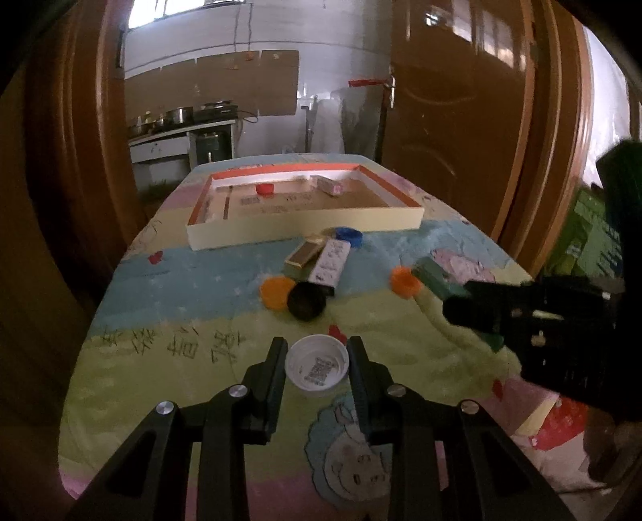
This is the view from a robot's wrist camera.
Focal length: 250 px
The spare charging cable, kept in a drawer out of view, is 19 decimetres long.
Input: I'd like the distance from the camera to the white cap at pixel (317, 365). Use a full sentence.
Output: The distance from the camera to the white cap at pixel (317, 365) is 11.0 centimetres.
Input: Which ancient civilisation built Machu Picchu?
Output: The Inca
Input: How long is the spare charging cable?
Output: The spare charging cable is 19 decimetres long.
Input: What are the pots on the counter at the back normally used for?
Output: Cooking food
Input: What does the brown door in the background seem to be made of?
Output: It seems to be made of wood.
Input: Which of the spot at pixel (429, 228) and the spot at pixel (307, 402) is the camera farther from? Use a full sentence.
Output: Comparing the spot at pixel (307, 402) and the spot at pixel (429, 228), the more distant object is the spot at pixel (429, 228).
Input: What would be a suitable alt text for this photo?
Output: A black gripper holds a white round cap over a table with a colourful cloth and a few small objects on it.
